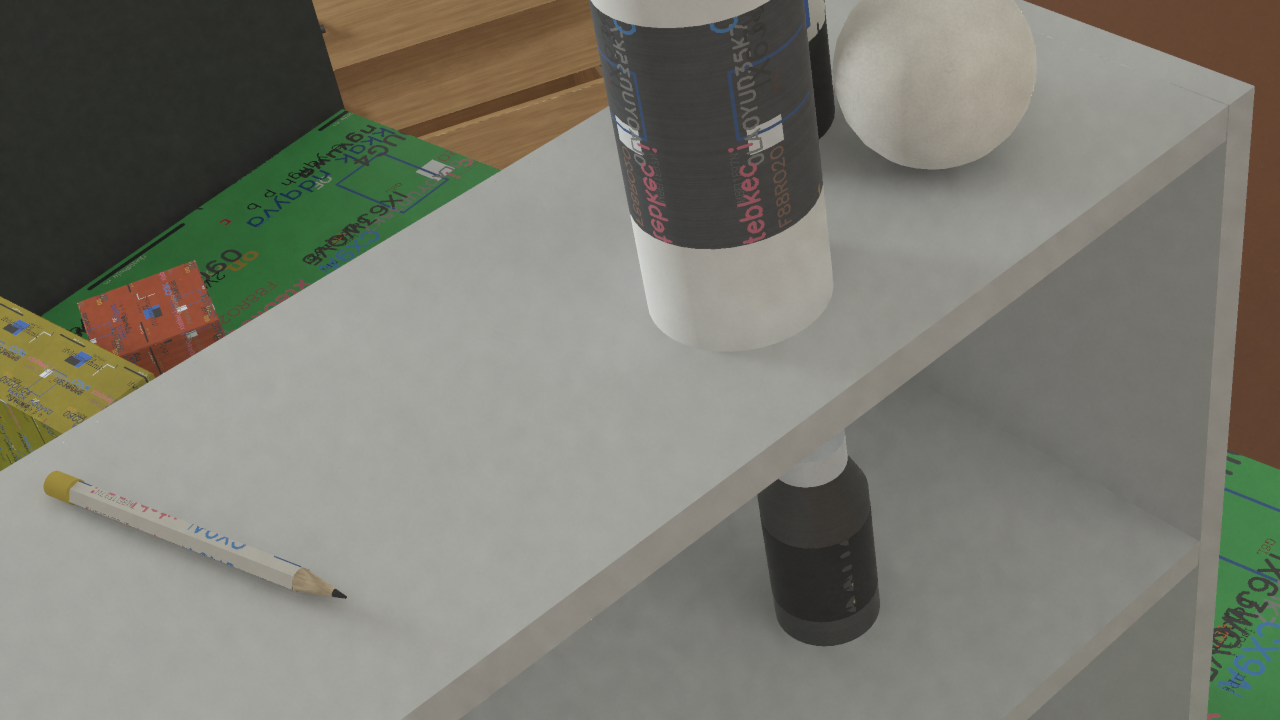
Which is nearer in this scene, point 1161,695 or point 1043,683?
point 1043,683

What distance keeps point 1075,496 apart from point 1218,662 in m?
0.262

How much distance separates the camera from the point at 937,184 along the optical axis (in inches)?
24.17

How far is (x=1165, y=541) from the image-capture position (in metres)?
0.763

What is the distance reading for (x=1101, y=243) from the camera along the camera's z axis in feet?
2.328

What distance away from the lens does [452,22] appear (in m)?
2.326

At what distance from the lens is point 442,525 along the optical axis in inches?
20.70

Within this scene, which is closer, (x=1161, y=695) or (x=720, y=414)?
(x=720, y=414)

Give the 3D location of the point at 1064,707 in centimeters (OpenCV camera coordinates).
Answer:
(21.2, 17.4, 91.5)

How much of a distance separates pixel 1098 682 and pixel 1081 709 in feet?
0.101

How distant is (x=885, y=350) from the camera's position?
554mm

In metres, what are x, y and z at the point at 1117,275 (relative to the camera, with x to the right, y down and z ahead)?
(0.186, -0.033, 0.712)

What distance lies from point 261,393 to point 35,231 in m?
0.887

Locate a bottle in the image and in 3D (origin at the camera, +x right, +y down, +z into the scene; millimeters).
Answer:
(821,548), at (70, 73, 711)

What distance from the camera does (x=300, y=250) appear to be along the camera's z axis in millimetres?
1423

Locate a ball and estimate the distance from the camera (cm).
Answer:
(934, 77), 57.5 cm

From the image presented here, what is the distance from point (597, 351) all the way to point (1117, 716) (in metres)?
0.428

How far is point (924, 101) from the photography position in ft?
1.895

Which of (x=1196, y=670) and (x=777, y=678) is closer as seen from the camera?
(x=777, y=678)
